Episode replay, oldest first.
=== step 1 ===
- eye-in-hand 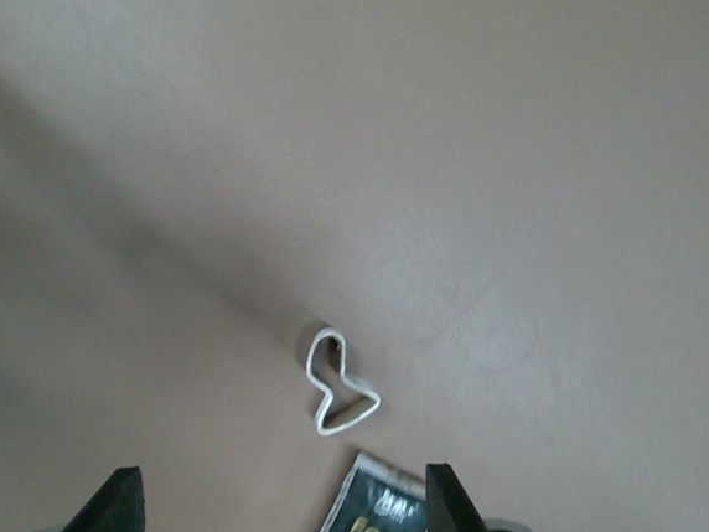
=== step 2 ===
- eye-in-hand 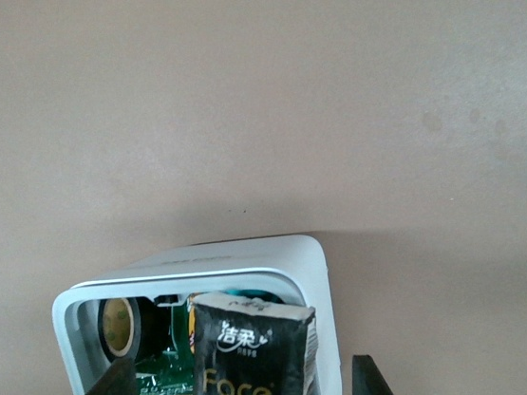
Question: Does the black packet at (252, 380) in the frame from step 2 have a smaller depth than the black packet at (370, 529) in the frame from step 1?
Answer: Yes

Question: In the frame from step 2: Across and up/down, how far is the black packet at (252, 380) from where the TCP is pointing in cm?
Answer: Right 0.3 centimeters, down 0.5 centimeters

